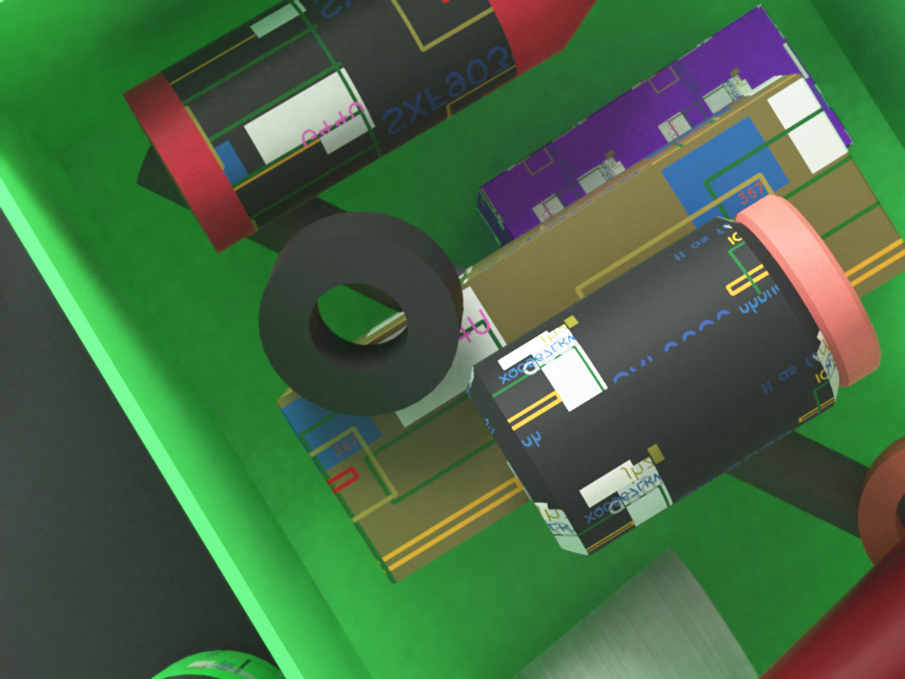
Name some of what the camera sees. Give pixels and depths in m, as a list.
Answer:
- jar [674, 373]: 0.637 m

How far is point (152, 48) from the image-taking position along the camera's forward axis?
2.574ft

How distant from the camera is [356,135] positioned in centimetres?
71.3

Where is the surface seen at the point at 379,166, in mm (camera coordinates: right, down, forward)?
(-29, -69, 853)

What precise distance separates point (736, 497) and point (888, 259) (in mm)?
170

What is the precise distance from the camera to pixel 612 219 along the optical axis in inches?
27.78

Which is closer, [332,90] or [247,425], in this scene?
[332,90]

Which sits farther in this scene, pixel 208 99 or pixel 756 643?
pixel 756 643

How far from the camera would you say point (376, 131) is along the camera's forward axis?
71.7cm

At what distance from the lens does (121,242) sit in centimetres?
85.1

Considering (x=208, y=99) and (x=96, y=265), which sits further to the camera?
(x=96, y=265)

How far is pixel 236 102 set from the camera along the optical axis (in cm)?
70.1

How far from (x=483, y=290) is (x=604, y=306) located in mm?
68

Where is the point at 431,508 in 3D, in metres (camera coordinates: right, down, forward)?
(-0.007, 0.057, 0.719)

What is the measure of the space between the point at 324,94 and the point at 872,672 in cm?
25.7

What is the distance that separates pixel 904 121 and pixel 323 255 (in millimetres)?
276

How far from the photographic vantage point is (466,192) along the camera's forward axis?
33.57 inches

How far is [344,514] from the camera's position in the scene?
2.771 ft
